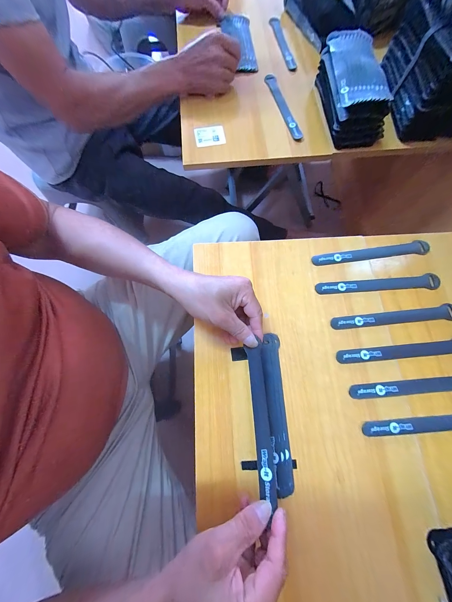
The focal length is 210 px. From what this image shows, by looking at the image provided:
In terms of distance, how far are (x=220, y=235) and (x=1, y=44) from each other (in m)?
0.441

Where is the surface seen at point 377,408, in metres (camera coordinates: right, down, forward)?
(0.212, 0.150, 0.295)

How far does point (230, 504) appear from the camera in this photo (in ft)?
0.856

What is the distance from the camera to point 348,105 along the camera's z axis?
36.6 centimetres

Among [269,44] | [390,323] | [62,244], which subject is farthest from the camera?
[269,44]

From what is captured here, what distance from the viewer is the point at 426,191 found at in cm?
90.6

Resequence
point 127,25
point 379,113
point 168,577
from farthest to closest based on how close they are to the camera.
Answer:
point 127,25 → point 379,113 → point 168,577

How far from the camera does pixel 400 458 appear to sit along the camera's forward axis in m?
0.279

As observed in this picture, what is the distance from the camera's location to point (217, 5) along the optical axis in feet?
1.718

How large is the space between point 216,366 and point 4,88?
0.618 meters

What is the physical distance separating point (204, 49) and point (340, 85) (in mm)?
267

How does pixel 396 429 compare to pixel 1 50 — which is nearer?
pixel 396 429

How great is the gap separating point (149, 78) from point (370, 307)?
0.588 metres

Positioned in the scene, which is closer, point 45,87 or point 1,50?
point 1,50

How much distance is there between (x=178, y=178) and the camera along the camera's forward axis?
684 mm

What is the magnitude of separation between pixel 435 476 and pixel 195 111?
77.9 cm

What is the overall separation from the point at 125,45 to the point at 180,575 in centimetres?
182.3

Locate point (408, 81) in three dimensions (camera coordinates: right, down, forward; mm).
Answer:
(345, -414, 399)

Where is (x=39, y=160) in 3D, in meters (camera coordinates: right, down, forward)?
(-0.452, -0.339, 0.511)

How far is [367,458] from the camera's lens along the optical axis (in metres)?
0.280

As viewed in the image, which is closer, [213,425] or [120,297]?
[213,425]

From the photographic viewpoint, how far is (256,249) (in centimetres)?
36.2

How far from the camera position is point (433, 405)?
295 mm
